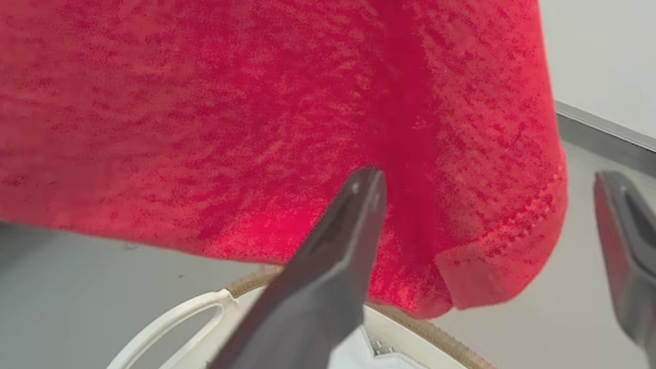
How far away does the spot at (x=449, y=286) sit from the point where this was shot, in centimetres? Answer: 14.0
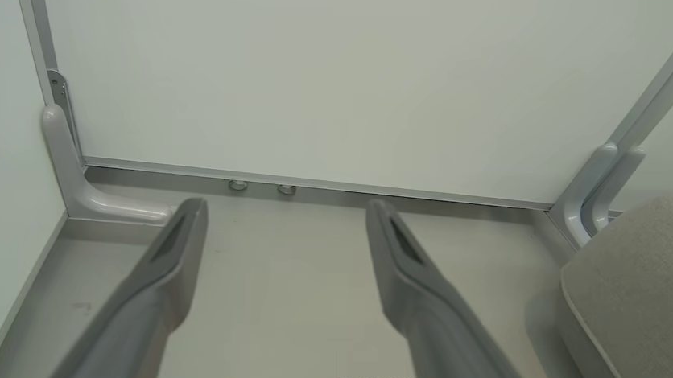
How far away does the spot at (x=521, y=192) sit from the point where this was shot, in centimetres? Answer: 83.6
